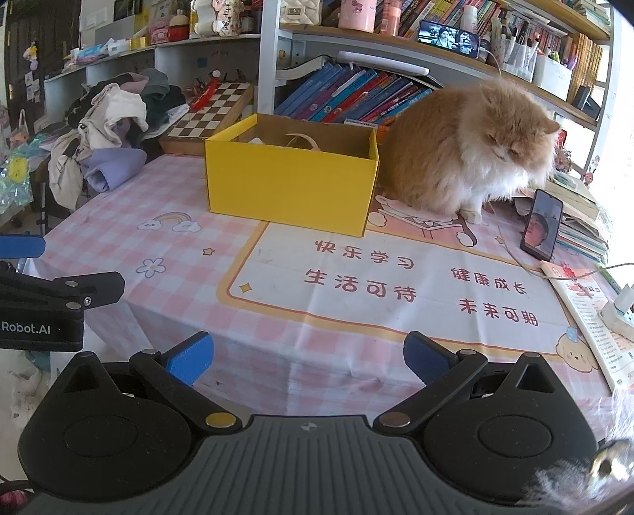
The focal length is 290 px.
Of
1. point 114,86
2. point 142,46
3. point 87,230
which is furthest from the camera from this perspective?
point 142,46

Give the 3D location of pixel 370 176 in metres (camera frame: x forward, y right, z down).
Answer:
(0.363, 0.082, -0.111)

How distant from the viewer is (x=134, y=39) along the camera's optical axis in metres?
0.66

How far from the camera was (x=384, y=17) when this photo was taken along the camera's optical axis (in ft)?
1.66

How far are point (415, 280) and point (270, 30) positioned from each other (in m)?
0.67

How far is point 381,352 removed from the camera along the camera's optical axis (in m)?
0.28

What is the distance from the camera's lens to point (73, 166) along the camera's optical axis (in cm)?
55.8

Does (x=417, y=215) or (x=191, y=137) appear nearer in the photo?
(x=417, y=215)

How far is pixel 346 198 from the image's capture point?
0.39 metres

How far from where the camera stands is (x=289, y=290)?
33.3 cm

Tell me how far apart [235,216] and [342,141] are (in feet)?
0.84

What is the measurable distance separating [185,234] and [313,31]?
58.8 centimetres

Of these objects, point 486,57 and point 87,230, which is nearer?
point 87,230

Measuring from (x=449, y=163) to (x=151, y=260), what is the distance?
0.50 metres

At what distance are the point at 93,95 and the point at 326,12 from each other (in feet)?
2.21

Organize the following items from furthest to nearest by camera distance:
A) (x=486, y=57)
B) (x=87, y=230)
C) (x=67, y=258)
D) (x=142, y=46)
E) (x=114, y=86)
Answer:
(x=142, y=46) > (x=114, y=86) > (x=486, y=57) > (x=87, y=230) > (x=67, y=258)

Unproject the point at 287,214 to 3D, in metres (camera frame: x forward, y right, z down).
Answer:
(0.423, -0.028, -0.071)

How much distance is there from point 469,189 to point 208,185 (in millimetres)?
446

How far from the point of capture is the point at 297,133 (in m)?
0.54

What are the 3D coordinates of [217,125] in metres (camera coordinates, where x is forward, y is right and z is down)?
(0.631, -0.212, -0.329)

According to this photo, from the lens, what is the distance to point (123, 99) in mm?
539

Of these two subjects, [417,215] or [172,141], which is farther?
[172,141]

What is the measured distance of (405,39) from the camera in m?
0.54
